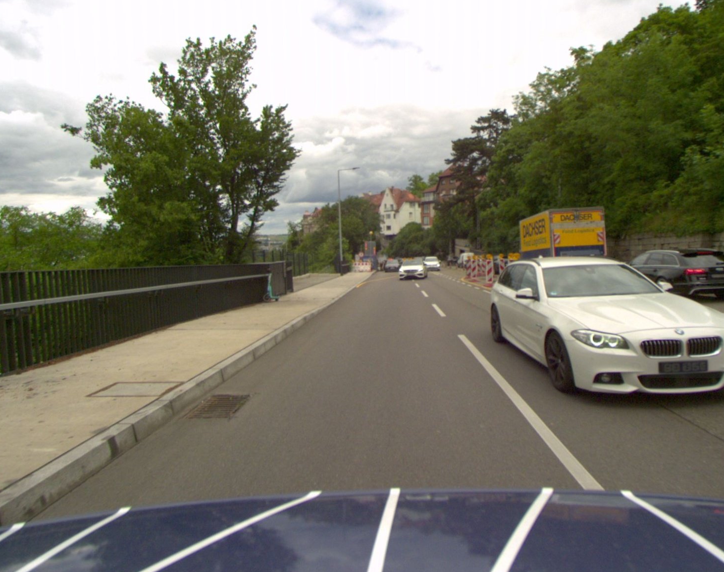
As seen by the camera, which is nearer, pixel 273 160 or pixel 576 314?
pixel 576 314

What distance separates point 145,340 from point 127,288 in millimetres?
1131

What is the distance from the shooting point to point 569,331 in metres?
5.39

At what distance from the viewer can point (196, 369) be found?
6.71m

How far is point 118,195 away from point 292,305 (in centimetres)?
633

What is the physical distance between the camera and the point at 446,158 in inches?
2637

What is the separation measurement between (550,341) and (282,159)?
1206 centimetres

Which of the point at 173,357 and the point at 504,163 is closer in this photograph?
the point at 173,357

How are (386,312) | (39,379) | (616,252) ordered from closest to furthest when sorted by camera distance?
1. (39,379)
2. (386,312)
3. (616,252)

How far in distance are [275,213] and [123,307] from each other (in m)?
7.17

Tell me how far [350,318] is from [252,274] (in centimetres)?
477

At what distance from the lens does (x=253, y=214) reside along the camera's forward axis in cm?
1598

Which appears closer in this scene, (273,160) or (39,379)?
(39,379)

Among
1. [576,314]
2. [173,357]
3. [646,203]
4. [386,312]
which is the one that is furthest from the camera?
[646,203]

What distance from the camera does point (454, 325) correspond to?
10589mm

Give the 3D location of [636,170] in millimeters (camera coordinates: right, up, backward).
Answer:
(13936, 5856, -21494)

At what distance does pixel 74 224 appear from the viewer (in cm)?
3053

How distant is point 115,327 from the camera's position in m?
8.41

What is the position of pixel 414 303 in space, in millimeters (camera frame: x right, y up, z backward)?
(1904, -607, -15752)

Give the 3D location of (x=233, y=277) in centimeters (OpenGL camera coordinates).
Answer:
(-386, 28, -1420)

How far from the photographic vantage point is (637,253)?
69.4ft

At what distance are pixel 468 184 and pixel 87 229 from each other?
47.2m

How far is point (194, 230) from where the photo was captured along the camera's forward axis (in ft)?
47.0
